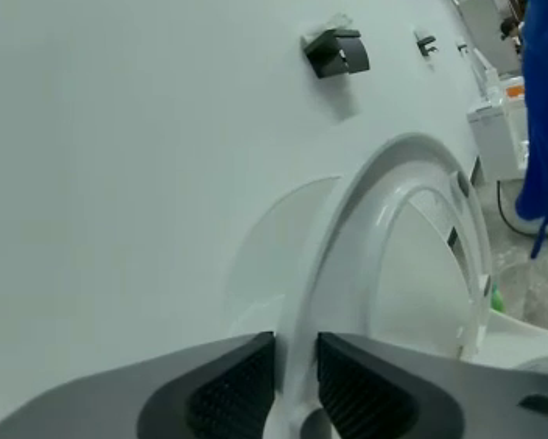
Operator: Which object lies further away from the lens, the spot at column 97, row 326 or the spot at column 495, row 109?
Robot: the spot at column 495, row 109
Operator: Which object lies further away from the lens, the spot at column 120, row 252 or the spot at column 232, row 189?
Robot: the spot at column 232, row 189
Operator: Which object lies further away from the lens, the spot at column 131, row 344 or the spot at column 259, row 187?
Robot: the spot at column 259, row 187
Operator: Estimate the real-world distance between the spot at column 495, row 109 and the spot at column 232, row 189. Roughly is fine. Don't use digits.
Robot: one hundred three centimetres
